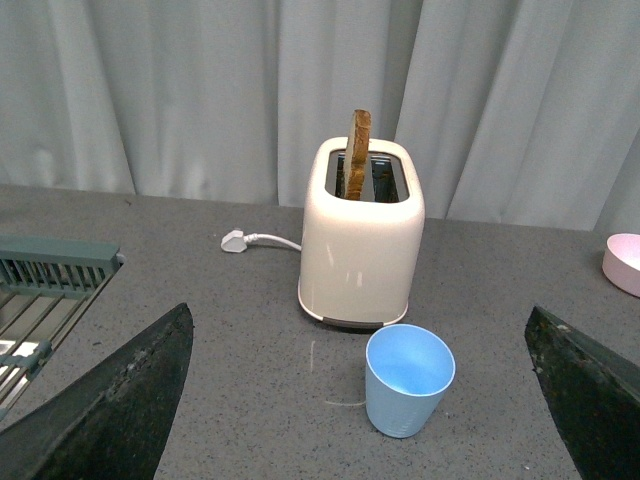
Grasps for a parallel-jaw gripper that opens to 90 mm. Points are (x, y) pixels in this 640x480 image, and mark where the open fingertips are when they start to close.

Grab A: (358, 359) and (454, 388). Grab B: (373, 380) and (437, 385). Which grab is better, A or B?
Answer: A

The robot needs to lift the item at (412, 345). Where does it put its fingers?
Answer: [[357, 361], [455, 393]]

